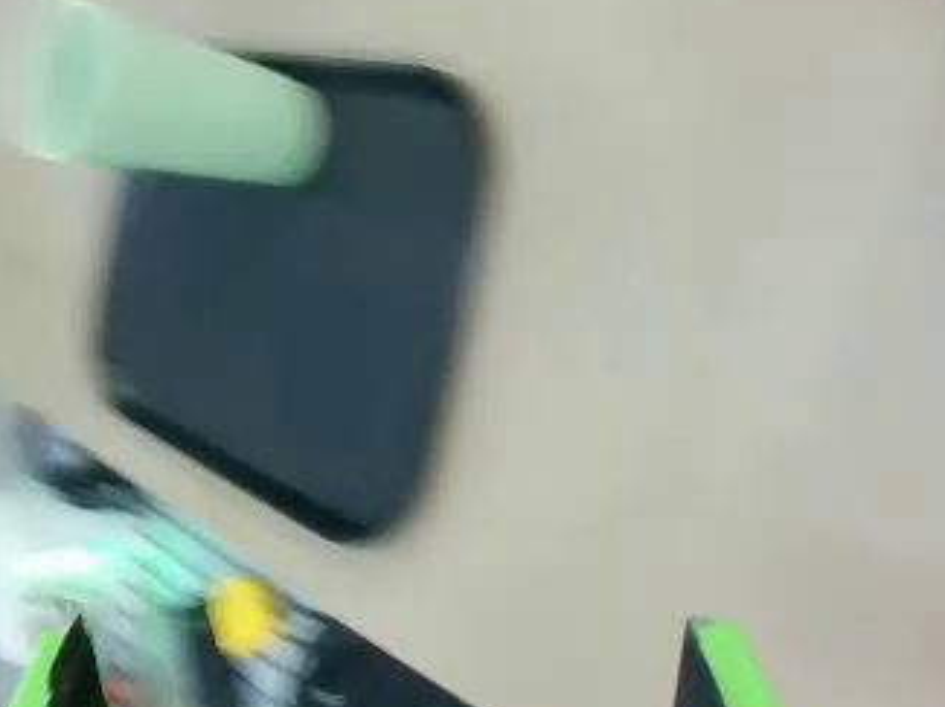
Input: Does the left side of the frame lie nearer to the black tray at [280, 330] than the right side does?
Options: no | yes
Output: yes
Input: Which thirds line could the mint cup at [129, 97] reach without crossing the centre of the frame: left or right?
Options: right | left
Output: left
